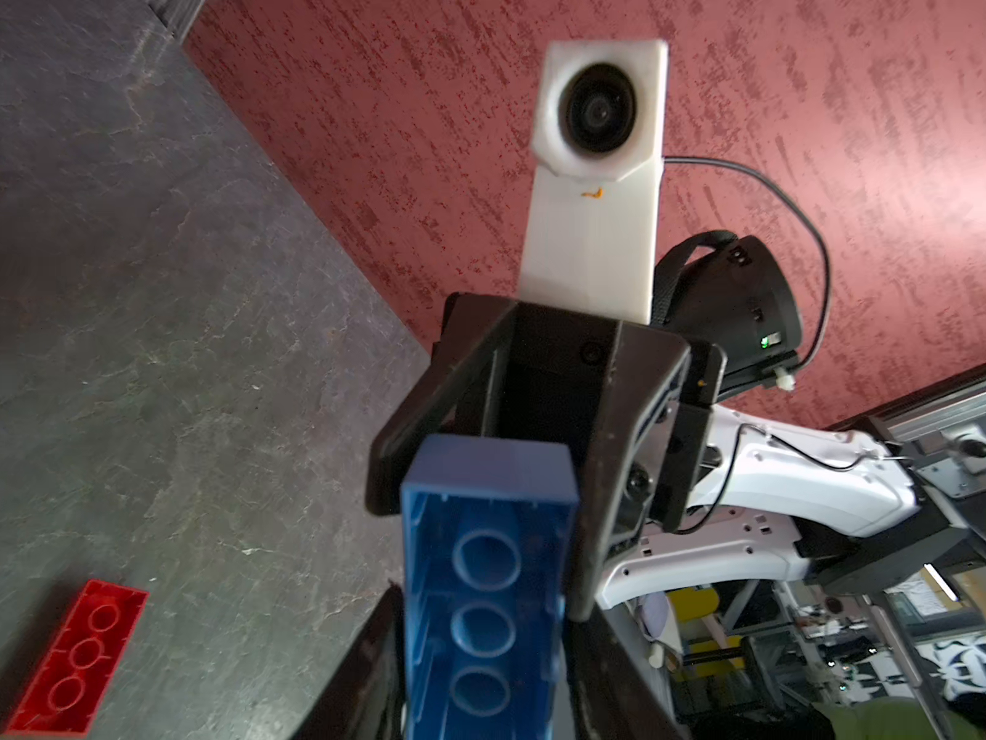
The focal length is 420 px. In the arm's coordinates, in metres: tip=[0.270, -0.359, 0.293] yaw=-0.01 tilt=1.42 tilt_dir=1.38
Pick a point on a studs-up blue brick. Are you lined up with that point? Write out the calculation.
Studs-up blue brick: at (487, 494)
Where the gripper would land if lowered vertically: (486, 602)
Offset right in the picture ≈ -0.028 m
Offset up in the picture ≈ 0.001 m
Picture right, in the arm's axes = (cos(yaw), sin(yaw)) = (cos(-0.01), sin(-0.01)) = (1.000, -0.010)
Picture up, in the arm's axes = (-sin(yaw), cos(yaw)) = (0.010, 1.000)
Move = offset right × picture right + offset up × picture up = -0.028 × (1.000, -0.010) + 0.001 × (0.010, 1.000) = (-0.028, 0.001) m
Goal = tip + move = (0.270, -0.359) + (-0.028, 0.001) = (0.242, -0.358) m
Distance to move = √((-0.028)² + 0.001²) = 0.028 m
Lined up (within 0.02 m)? 0.028 ≥ 0.02, so no
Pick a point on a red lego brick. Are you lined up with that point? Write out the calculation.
Red lego brick: at (56, 710)
Where the gripper would land if lowered vertically: (486, 602)
Offset right in the picture ≈ -0.023 m
Offset up in the picture ≈ 0.014 m, ignoring height (the point only appears below the landing spot because of the viewpoint)
Picture right, in the arm's axes = (cos(yaw), sin(yaw)) = (cos(-0.01), sin(-0.01)) = (1.000, -0.010)
Picture up, in the arm's axes = (-sin(yaw), cos(yaw)) = (0.010, 1.000)
Move = offset right × picture right + offset up × picture up = -0.023 × (1.000, -0.010) + 0.014 × (0.010, 1.000) = (-0.023, 0.014) m
Goal = tip + move = (0.270, -0.359) + (-0.023, 0.014) = (0.247, -0.345) m
Distance to move = √((-0.023)² + 0.014²) = 0.027 m
Lined up (within 0.02 m)? 0.027 ≥ 0.02, so no
